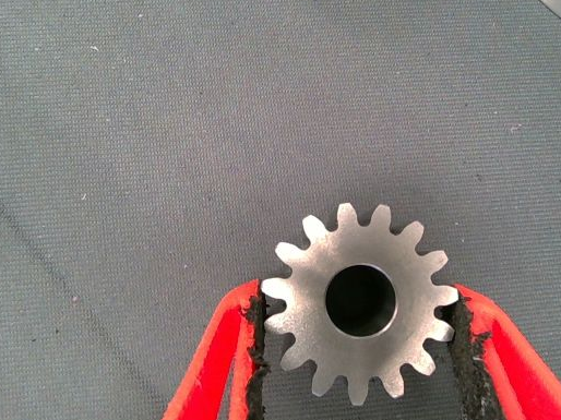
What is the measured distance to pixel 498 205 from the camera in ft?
0.377

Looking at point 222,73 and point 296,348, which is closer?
point 296,348

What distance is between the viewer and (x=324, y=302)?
0.290 feet

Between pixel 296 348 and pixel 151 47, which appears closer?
pixel 296 348

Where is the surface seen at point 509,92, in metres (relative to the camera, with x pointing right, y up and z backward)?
(0.067, 0.035, -0.118)

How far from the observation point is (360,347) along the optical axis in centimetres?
8.6

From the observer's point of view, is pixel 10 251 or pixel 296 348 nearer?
pixel 296 348

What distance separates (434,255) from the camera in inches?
3.59

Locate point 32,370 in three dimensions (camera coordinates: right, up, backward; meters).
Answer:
(-0.062, -0.040, -0.112)

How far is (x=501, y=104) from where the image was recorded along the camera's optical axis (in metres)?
0.118

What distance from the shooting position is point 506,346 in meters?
0.073

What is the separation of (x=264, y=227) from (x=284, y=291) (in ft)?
0.089

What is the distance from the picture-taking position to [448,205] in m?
0.115

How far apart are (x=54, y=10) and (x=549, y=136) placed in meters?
0.146

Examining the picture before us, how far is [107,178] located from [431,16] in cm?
10.3

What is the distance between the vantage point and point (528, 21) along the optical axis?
12.1 cm

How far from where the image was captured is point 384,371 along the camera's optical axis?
0.086 metres

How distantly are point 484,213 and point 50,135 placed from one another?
0.120m

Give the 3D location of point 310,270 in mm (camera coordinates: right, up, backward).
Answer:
(7, -13, -91)

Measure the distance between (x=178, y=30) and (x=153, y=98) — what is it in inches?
0.84

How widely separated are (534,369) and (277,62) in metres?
0.096
